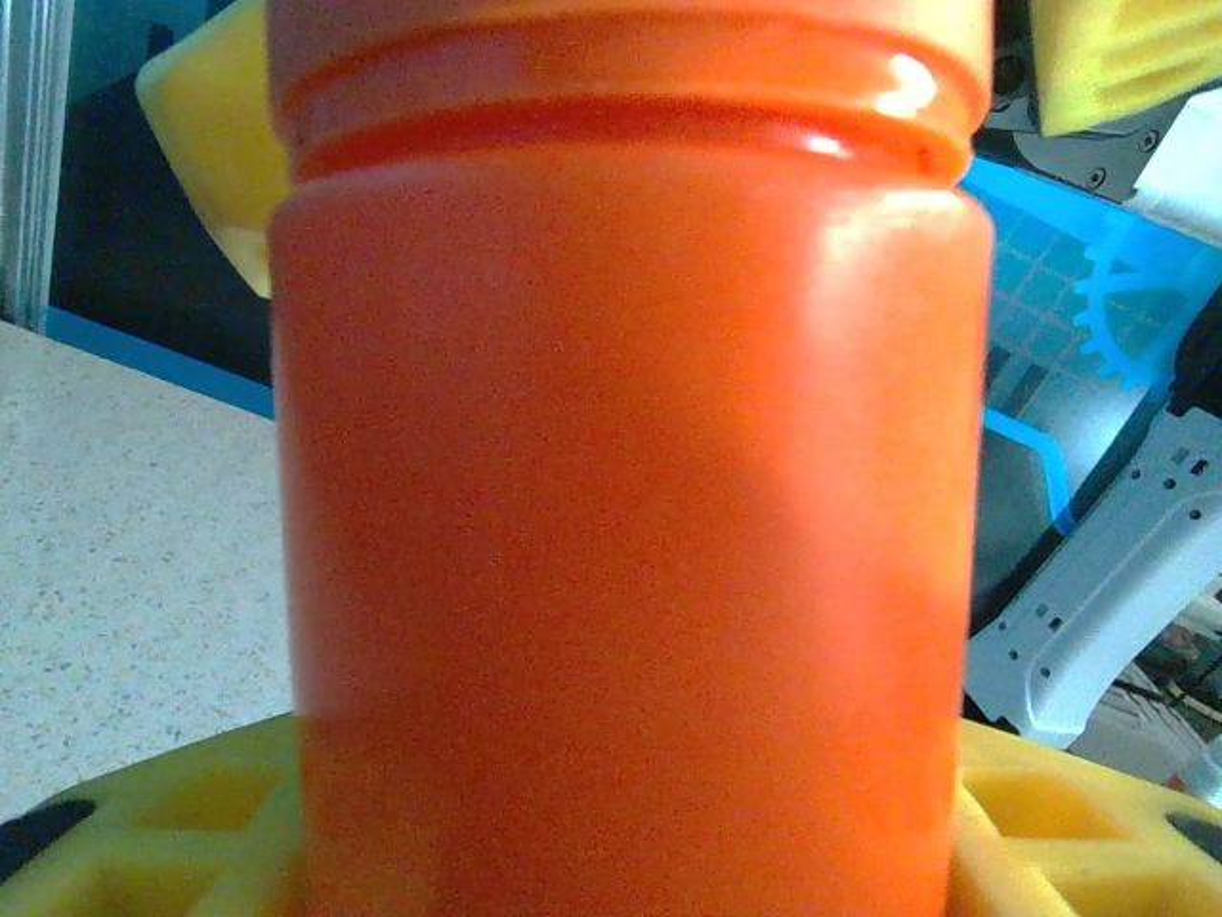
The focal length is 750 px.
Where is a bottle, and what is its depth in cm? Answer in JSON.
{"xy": [631, 533], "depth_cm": 4.5}
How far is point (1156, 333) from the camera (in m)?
0.670
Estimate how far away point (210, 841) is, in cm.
5.7
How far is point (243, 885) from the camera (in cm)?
5.2
